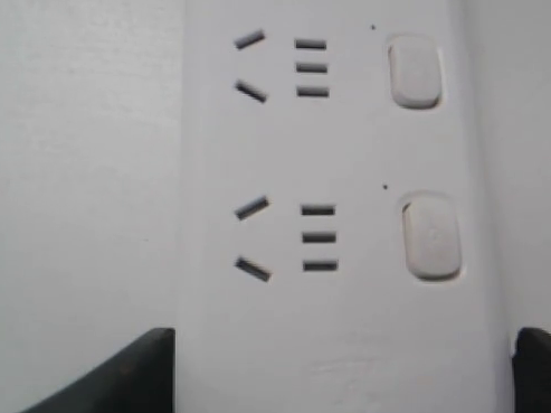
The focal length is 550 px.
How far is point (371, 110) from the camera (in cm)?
13.3
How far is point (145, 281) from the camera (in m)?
0.139
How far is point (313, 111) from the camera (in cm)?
13.0
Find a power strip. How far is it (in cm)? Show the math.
Pixel: (335, 281)
Edges: (183, 247), (494, 247)
Size in the image = 494 - 183 = 311 px
Physical size ≈ 7.0 cm
Distance from the camera = focal length × physical size / size in the image = 550 × 7.0 / 311 = 12.4 cm
